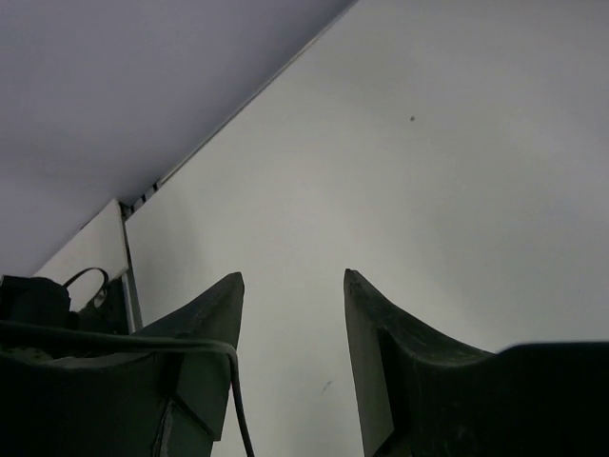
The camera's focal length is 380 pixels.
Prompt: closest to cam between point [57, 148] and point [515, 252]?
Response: point [515, 252]

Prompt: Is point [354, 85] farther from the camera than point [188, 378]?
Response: yep

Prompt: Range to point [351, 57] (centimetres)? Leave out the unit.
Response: 50.6

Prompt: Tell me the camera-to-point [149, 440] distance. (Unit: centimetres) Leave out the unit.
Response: 6.6

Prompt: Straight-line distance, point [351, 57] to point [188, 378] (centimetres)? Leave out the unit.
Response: 50.8

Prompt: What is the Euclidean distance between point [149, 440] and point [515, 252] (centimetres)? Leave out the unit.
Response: 29.1

